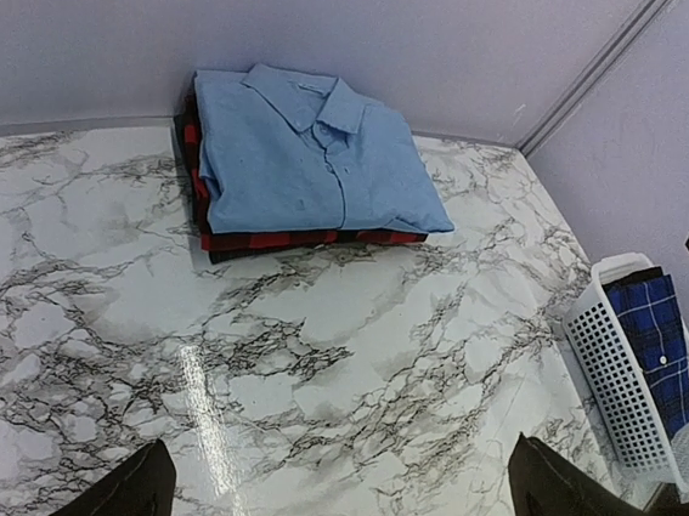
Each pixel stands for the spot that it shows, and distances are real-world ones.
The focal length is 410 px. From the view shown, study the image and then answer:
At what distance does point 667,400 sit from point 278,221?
655 mm

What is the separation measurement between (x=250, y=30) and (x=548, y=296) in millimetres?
552

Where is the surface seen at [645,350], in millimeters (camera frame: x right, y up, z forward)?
(479, -146, 520)

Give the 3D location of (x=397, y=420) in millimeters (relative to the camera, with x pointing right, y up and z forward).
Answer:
(52, -158, 374)

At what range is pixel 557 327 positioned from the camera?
54.7 centimetres

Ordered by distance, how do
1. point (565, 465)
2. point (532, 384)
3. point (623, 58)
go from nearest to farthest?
point (565, 465), point (532, 384), point (623, 58)

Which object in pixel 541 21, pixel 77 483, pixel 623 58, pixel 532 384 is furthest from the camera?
pixel 623 58

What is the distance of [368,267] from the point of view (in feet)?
1.516

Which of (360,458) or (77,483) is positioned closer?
(77,483)

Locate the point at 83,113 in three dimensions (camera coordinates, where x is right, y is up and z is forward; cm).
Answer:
(-31.8, 17.7, 41.0)

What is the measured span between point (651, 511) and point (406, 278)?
55.0cm

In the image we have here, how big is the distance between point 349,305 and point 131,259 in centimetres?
22.4

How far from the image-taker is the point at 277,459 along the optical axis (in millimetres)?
312

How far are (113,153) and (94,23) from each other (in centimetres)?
15.0

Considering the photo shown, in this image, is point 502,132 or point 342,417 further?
point 502,132

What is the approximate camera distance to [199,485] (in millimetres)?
275

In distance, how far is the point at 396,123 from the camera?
50.5 centimetres

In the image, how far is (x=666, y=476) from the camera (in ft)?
1.208

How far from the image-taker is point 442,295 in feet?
1.594

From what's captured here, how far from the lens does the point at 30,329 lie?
277 mm

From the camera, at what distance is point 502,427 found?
1.361 feet

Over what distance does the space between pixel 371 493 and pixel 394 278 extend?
23.8cm

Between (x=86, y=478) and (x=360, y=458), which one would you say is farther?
(x=360, y=458)
